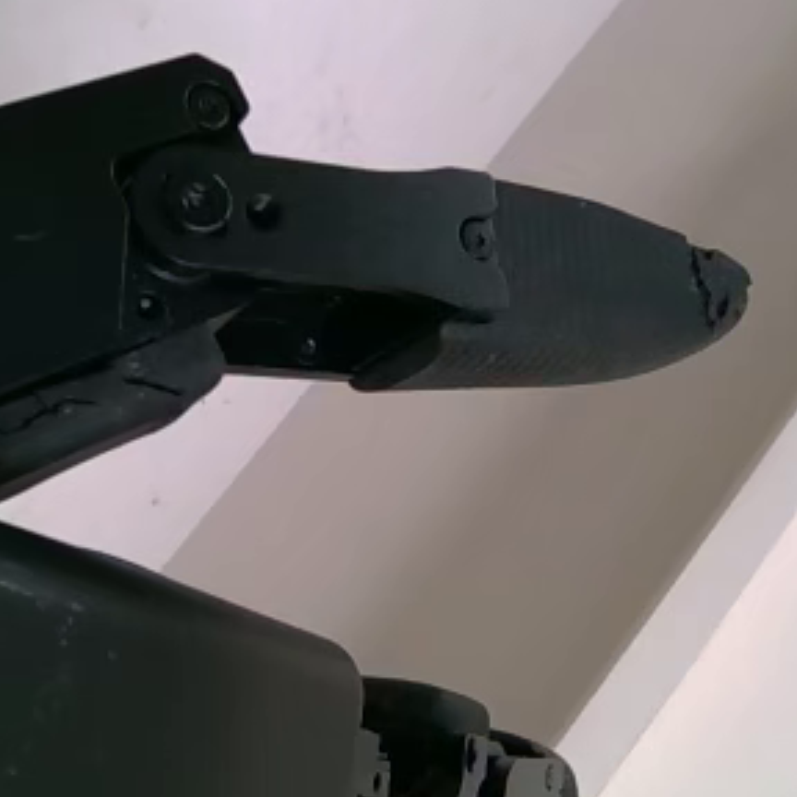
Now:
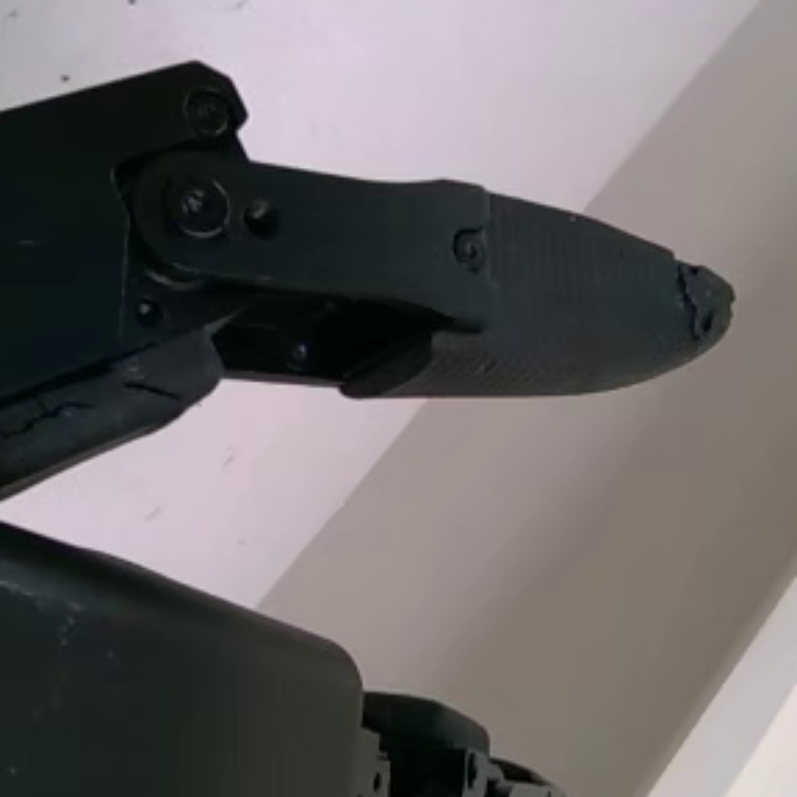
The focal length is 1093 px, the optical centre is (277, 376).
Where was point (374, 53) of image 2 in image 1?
out of view
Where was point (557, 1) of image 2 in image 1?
out of view
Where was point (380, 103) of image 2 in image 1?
out of view
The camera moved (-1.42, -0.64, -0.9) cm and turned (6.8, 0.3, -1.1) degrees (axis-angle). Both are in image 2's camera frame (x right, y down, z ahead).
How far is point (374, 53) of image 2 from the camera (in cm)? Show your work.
Match in image 1: out of view, so can't triangulate
Estimated depth ≈ 42.0 cm
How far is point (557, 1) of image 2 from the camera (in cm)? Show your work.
Match in image 1: out of view, so can't triangulate
Estimated depth ≈ 53.6 cm
